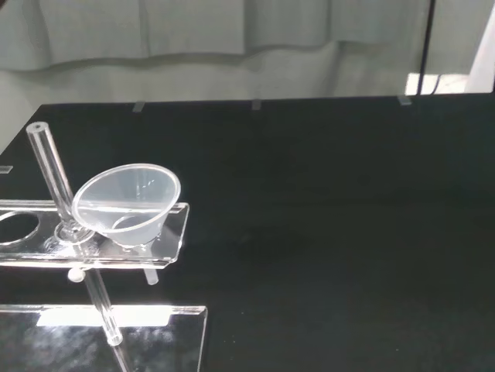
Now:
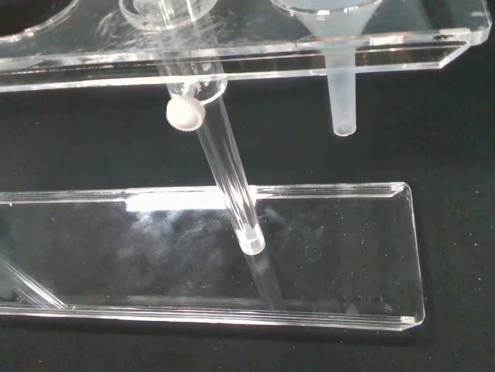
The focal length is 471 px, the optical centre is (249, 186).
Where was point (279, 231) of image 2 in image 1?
[132, 332]
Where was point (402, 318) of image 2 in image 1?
out of view
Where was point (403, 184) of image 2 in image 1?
[204, 307]
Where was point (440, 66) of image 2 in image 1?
[163, 267]
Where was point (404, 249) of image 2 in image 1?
[196, 342]
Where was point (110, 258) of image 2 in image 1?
[29, 347]
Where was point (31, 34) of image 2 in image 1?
[16, 243]
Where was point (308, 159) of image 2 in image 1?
[157, 290]
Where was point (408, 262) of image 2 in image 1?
[197, 349]
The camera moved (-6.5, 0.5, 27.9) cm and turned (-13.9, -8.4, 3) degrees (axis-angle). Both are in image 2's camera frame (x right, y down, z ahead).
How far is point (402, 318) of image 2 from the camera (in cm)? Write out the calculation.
Match in image 1: out of view, so can't triangulate
Depth ≈ 25.9 cm
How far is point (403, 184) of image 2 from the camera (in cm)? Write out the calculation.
Match in image 1: (204, 307)
Lens distortion: small
Corrected for the turn = (204, 307) rotated by (13.9, 8.4, -3) degrees = (277, 190)
Shift in x = 277 − 403 = -126 px
Pixels from centre = 277 − 249 = 28 px
Depth = (focal length × move right − pixels from centre × move ahead) ÷ shift = (471 × (-6.5) − 28 × 27.9) ÷ (-126) = (-3061.5 − 781.2) ÷ (-126) = -3842.7 ÷ (-126) = 30.5 cm
